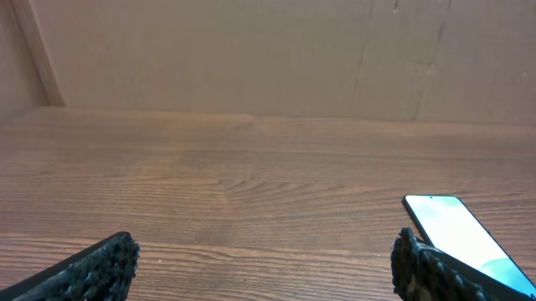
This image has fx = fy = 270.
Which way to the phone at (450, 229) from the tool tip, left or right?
right
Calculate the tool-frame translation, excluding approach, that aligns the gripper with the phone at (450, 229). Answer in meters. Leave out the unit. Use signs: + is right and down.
[0.22, 0.15]
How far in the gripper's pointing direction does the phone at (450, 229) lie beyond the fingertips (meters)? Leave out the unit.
0.18
